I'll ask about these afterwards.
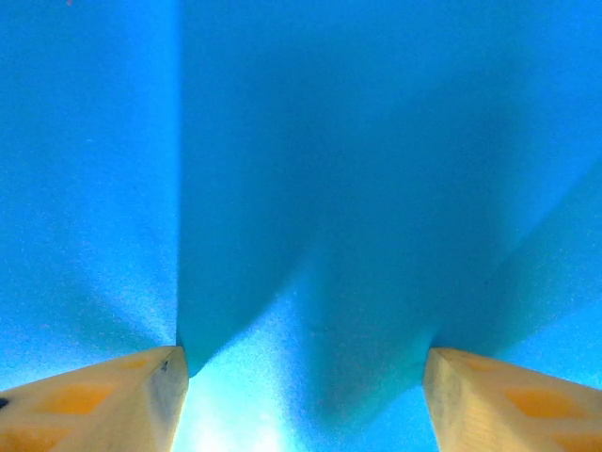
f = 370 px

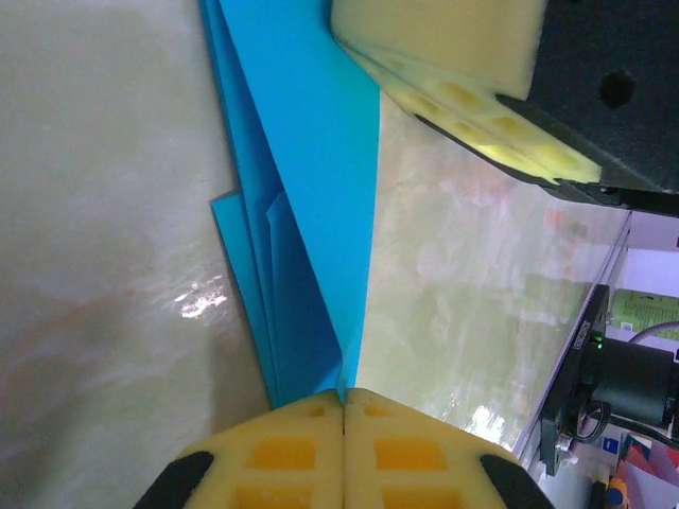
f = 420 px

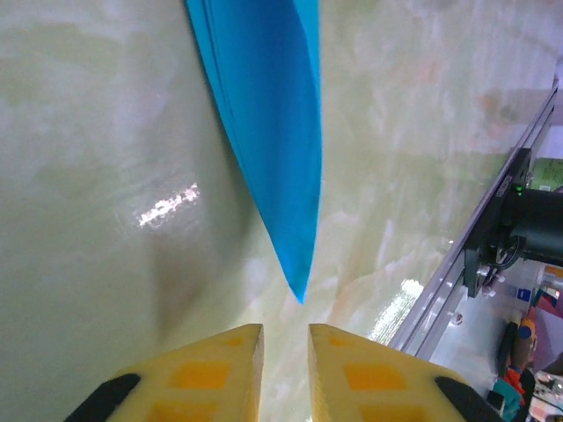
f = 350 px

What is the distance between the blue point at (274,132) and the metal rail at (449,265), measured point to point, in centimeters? ~23.7 centimetres
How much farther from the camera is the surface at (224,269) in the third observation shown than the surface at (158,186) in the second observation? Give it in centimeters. 3.2 centimetres
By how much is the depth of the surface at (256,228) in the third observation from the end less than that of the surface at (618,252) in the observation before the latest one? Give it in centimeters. 44.0 centimetres
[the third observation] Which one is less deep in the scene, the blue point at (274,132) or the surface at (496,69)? the blue point at (274,132)
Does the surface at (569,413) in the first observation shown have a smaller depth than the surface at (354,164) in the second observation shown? yes
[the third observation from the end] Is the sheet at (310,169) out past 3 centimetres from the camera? yes
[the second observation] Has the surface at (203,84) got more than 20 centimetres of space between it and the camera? no
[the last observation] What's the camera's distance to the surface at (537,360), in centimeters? ~66.3 centimetres
